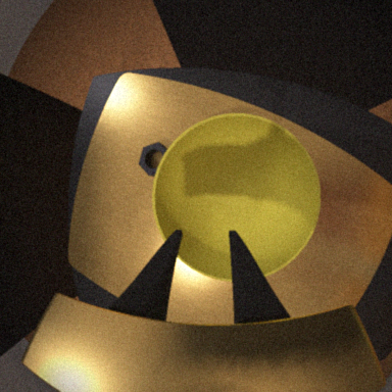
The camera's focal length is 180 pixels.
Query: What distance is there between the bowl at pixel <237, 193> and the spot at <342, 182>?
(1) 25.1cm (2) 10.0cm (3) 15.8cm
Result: (3) 15.8cm
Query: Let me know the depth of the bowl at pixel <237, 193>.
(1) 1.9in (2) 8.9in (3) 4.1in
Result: (2) 8.9in
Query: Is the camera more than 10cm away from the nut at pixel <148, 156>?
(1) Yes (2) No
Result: (1) Yes
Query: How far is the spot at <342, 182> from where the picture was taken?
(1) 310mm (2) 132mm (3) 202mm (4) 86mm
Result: (3) 202mm
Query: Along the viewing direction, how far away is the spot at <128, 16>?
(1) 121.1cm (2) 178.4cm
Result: (1) 121.1cm
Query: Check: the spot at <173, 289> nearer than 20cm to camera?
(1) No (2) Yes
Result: (1) No
